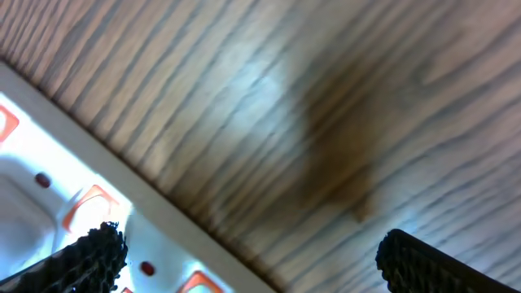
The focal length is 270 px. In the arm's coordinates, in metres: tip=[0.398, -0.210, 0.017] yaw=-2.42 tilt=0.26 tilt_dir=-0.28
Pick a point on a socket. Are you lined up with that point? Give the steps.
Socket: pixel (42, 180)
Going straight down, the gripper lands at: (265, 212)
Offset right in the picture ≈ -0.088 m
Offset up in the picture ≈ 0.018 m
Picture right, in the arm's axes = (cos(yaw), sin(yaw)) = (cos(-2.42), sin(-2.42)) = (-0.751, -0.661)
Picture up, in the arm's axes = (-sin(yaw), cos(yaw)) = (0.661, -0.751)
Move = offset right × picture right + offset up × picture up = -0.088 × (-0.751, -0.661) + 0.018 × (0.661, -0.751) = (0.078, 0.045) m
Goal = tip + move = (0.398, -0.210) + (0.078, 0.045) = (0.476, -0.165) m
Length of the move = √(0.078² + 0.045²) = 0.090 m
Lined up (within 0.02 m)? 0.090 ≥ 0.02, so no
